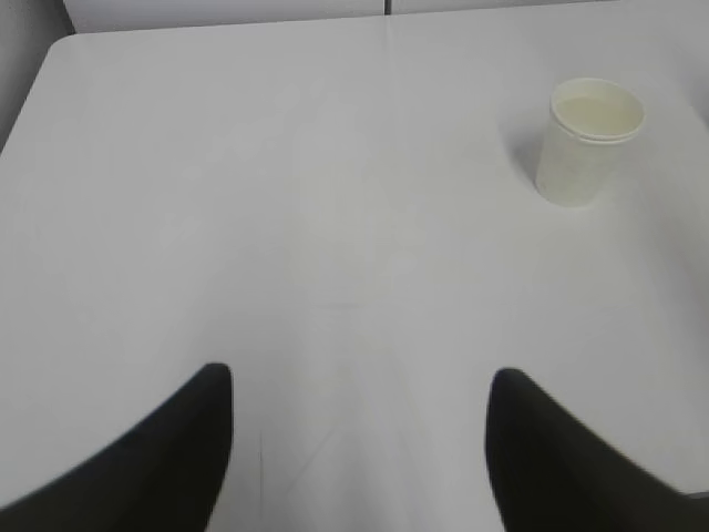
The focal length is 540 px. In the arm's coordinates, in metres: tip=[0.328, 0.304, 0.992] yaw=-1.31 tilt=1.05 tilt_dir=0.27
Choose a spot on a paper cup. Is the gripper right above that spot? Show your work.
Paper cup: at (588, 139)
Going straight down, the gripper lands: below the picture
Offset right in the picture ≈ 0.165 m
Offset up in the picture ≈ 0.264 m
Picture right, in the arm's axes = (cos(yaw), sin(yaw)) = (cos(-1.31), sin(-1.31)) = (0.258, -0.966)
Picture up, in the arm's axes = (-sin(yaw), cos(yaw)) = (0.966, 0.258)
Move = offset right × picture right + offset up × picture up = 0.165 × (0.258, -0.966) + 0.264 × (0.966, 0.258) = (0.298, -0.091) m
Target = tip + move = (0.328, 0.304) + (0.298, -0.091) = (0.626, 0.213) m
Distance to move = √(0.298² + (-0.091)²) = 0.312 m
Lined up (within 0.02 m)? 0.312 ≥ 0.02, so no
